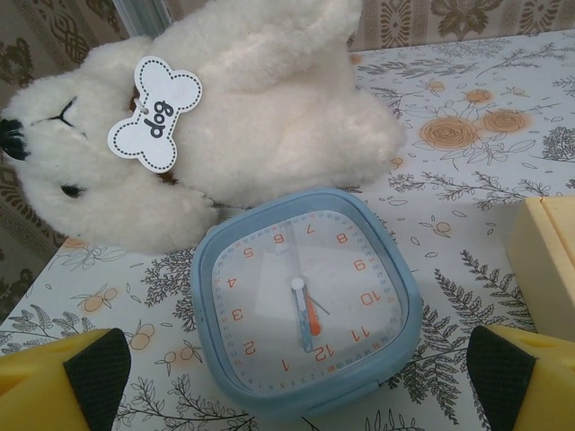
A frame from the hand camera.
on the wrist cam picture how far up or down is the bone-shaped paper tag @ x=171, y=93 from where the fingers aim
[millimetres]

Up by 51 mm

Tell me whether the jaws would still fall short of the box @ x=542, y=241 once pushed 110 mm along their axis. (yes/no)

No

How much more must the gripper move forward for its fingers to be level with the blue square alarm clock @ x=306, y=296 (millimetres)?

53 mm

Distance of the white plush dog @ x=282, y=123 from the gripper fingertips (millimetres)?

124 mm

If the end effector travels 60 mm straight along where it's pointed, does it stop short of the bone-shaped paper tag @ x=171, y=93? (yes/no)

Yes

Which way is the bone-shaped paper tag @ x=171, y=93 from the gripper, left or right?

Left

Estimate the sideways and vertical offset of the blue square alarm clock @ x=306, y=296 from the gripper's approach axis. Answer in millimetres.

Right by 5 mm; down by 26 mm

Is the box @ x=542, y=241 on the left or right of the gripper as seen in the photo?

Right

